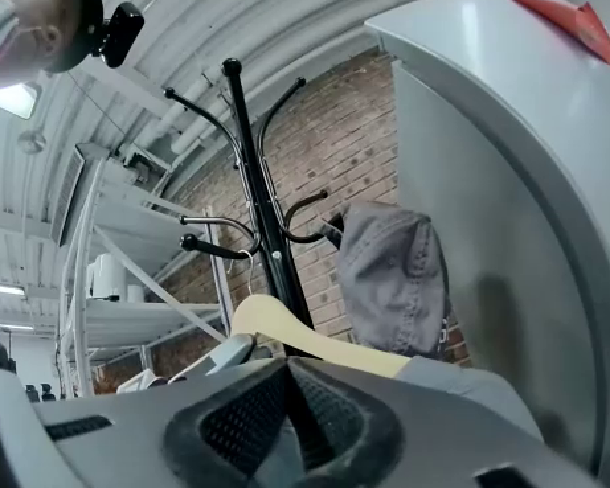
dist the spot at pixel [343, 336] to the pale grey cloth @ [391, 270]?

0.610 m.

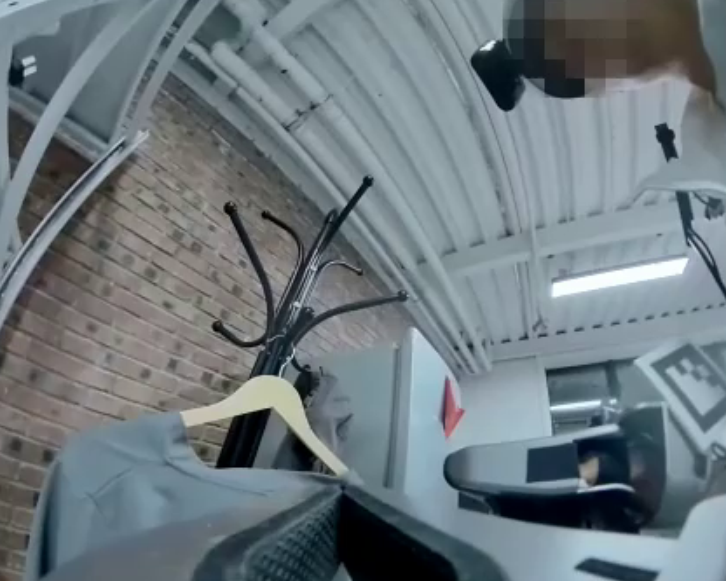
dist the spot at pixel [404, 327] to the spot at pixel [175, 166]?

1.908 m.

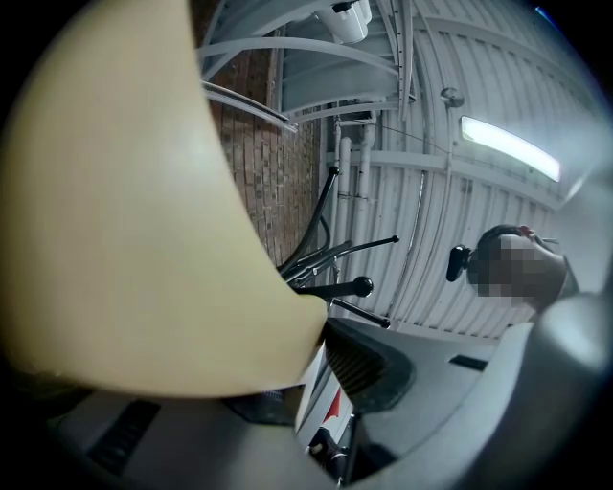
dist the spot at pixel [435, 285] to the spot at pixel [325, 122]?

2.210 m.

